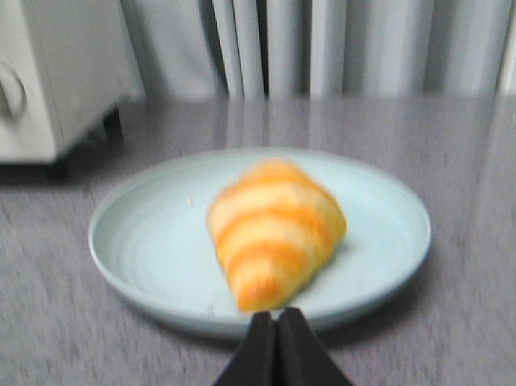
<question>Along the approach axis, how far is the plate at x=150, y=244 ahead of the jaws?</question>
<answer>~7.0 inches</answer>
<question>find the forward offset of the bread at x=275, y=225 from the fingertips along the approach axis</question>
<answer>~5.4 inches</answer>
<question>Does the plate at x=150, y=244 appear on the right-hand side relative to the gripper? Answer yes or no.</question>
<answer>no</answer>
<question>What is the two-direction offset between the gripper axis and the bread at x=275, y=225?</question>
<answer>0.1 inches to the left, then 0.9 inches down</answer>
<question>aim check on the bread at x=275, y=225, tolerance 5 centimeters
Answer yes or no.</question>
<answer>yes</answer>
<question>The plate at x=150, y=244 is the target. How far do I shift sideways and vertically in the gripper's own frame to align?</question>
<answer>3.2 inches to the left, then 2.0 inches down</answer>
